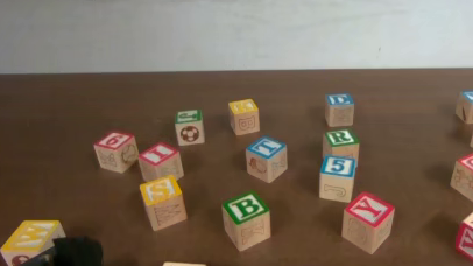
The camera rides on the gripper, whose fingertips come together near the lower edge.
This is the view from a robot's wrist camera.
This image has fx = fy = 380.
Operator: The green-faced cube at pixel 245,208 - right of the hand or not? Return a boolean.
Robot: false
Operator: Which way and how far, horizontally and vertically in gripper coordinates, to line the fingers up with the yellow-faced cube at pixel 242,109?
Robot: Shift 5.4cm to the left and 11.4cm down.
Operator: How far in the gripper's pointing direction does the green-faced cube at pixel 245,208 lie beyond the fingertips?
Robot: Approximately 17.1cm.
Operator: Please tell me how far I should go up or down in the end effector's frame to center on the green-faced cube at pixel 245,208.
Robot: Move 12.6cm down.
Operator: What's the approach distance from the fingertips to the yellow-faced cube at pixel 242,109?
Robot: That'd be 33.6cm.
